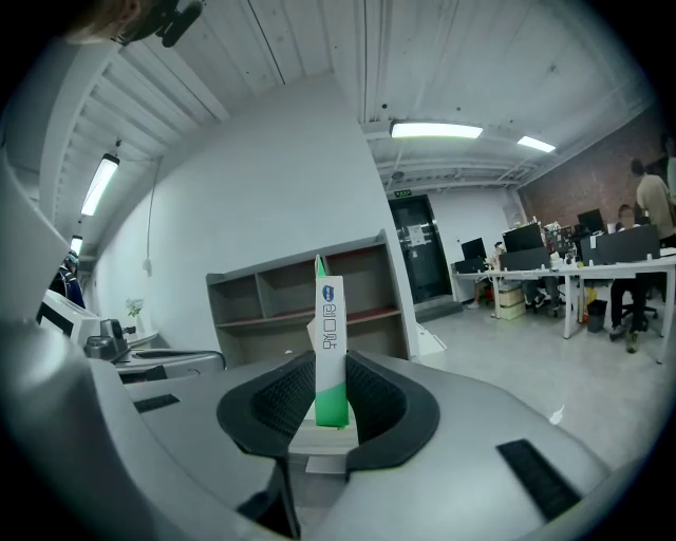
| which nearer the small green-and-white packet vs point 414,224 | small green-and-white packet |
